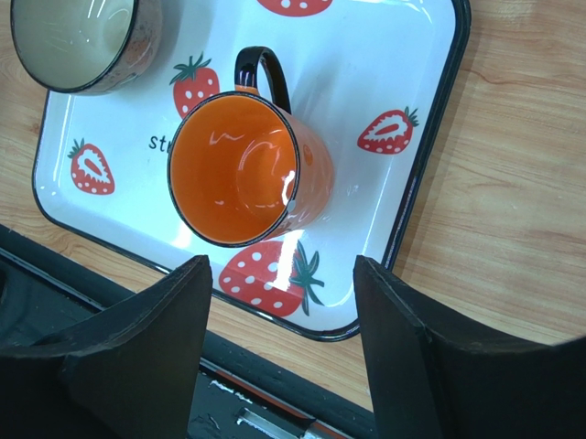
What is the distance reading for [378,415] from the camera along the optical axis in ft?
0.361

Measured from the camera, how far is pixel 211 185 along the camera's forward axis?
27.6 cm

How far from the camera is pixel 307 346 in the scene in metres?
0.312

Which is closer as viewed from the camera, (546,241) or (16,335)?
(546,241)

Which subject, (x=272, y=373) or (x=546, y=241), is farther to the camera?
(x=272, y=373)

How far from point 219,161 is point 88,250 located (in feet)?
0.648

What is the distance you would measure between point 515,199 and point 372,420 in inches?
7.54

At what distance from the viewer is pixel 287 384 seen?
34.0 cm

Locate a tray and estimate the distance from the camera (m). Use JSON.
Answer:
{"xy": [356, 65], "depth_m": 0.283}

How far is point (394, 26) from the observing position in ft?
0.893

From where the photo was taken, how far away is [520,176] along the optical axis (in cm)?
25.6

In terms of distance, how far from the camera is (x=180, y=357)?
10.4 cm

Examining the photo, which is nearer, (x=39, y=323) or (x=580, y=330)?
(x=580, y=330)

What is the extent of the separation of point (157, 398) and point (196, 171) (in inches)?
7.58

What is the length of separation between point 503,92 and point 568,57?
3.9 centimetres

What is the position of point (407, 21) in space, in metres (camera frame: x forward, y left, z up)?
(0.269, -0.078, 0.135)

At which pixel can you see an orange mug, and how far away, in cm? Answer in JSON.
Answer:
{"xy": [237, 165], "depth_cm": 30.7}

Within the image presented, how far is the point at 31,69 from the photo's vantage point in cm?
30.7

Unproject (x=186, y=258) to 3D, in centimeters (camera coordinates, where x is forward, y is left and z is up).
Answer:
(34.1, 9.3, -3.4)
